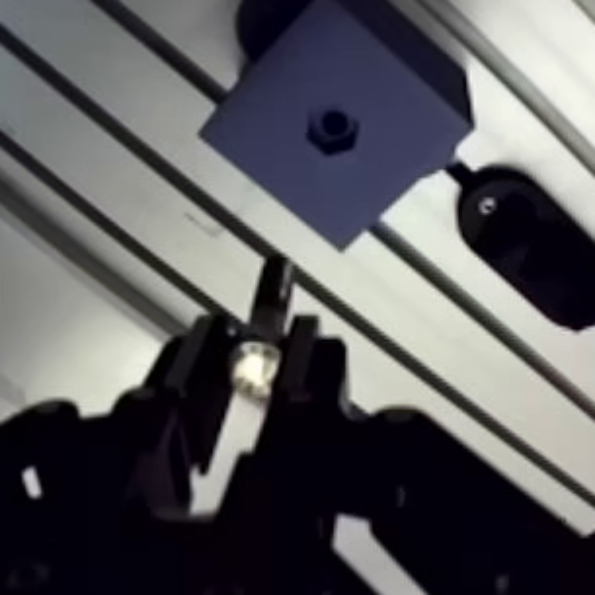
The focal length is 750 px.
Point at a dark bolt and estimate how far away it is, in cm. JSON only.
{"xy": [334, 127], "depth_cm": 28.1}
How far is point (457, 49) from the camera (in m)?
0.322
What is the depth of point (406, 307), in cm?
39.5
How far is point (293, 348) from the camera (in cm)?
15.6
